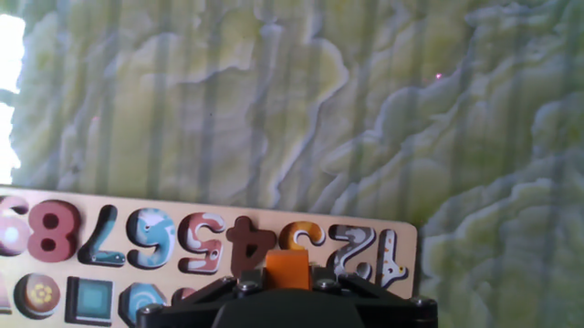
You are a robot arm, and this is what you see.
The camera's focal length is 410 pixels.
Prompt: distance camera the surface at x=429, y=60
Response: approximately 32.6 cm

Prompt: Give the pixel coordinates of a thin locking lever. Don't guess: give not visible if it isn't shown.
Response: not visible

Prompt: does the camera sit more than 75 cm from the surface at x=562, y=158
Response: no

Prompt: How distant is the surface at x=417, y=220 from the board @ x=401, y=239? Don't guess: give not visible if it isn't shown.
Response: approximately 2.1 cm

